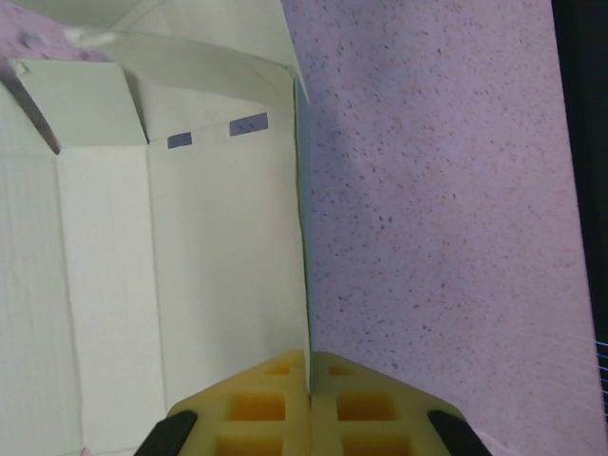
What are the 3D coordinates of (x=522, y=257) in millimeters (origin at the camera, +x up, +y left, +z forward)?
(-25, -205, 349)

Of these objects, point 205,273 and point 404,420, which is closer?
point 404,420

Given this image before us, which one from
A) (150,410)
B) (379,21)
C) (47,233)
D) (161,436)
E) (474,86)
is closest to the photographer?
(161,436)

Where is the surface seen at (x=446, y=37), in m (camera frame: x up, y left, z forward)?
(0.148, -0.108, 0.281)

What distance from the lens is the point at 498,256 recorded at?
0.33 meters

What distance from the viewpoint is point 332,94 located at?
0.23 meters

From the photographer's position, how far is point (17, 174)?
0.504 ft

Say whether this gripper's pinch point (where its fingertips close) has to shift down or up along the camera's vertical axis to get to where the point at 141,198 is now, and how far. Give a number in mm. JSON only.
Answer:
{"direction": "up", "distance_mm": 51}

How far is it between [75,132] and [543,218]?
0.39 m

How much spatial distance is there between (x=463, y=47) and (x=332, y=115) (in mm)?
141

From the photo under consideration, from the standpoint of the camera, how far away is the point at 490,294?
1.079 ft

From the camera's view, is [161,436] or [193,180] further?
[193,180]

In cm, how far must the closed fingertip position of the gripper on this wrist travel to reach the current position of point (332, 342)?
16.0

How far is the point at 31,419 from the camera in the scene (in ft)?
0.54

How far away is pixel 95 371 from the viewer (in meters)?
0.17

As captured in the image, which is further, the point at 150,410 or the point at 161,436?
the point at 150,410

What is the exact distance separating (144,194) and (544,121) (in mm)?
366

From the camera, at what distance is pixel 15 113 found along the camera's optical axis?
0.15 metres

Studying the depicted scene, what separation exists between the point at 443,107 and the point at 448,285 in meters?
0.14

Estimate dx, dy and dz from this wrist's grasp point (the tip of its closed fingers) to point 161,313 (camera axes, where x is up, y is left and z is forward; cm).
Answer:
(-0.6, 7.2, 8.9)

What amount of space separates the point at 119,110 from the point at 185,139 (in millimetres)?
31

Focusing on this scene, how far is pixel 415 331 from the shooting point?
0.933 feet

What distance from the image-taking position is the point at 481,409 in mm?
333

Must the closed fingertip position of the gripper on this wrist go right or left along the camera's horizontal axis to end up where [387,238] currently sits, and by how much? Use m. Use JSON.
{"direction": "right", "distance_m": 0.057}

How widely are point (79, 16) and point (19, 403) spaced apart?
6.89 inches

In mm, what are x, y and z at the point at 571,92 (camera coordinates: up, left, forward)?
(142, -271, 375)

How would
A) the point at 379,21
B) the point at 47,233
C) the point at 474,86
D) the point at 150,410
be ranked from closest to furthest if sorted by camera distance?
the point at 47,233
the point at 150,410
the point at 379,21
the point at 474,86
